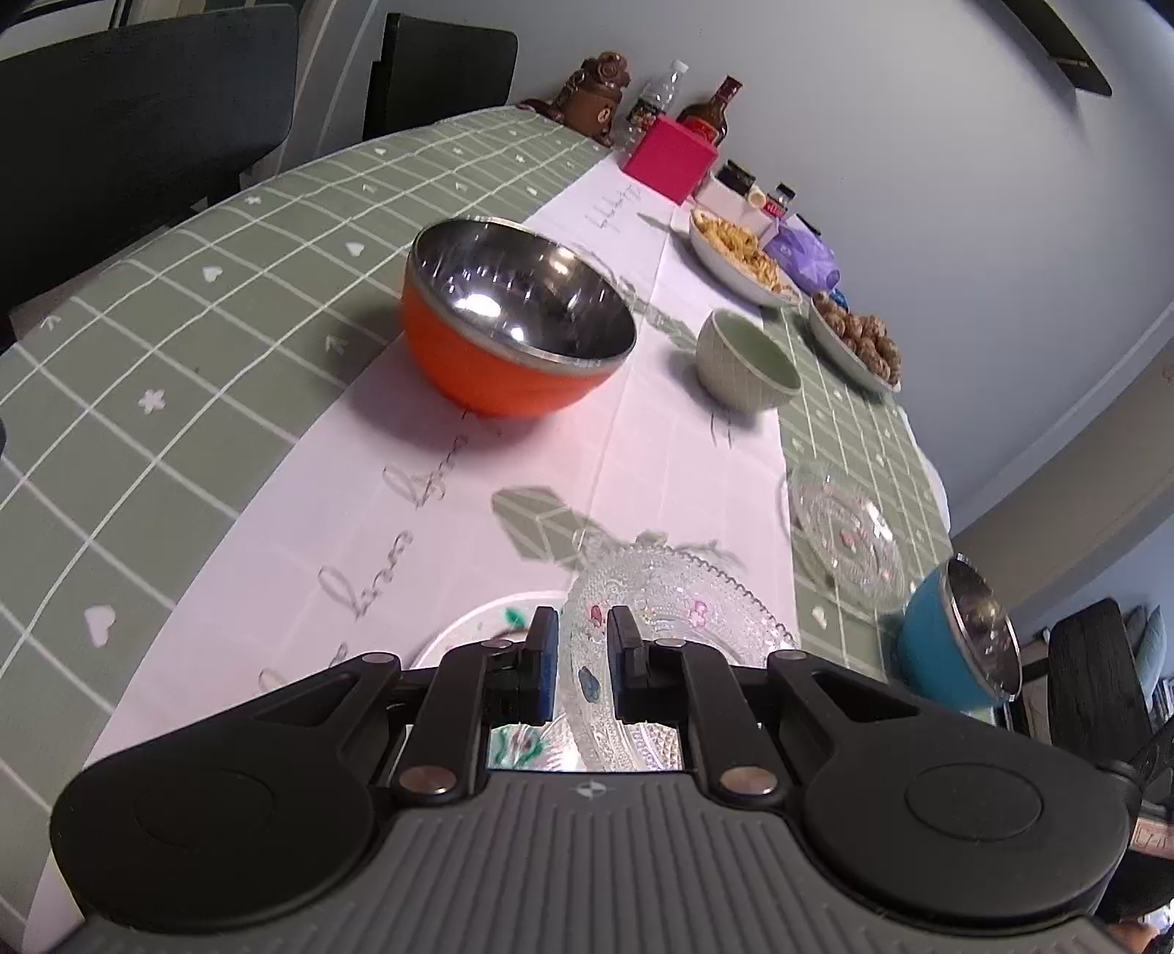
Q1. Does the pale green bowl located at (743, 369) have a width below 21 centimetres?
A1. yes

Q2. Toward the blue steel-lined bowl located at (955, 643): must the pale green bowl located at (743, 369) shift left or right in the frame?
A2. right

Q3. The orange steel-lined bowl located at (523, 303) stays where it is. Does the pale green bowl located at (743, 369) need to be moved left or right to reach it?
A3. left

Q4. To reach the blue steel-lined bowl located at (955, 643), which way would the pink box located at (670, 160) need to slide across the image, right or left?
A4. right

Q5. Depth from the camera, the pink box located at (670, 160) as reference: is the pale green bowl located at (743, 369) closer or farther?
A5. closer

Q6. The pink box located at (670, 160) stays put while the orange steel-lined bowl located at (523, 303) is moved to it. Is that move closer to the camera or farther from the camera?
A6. farther

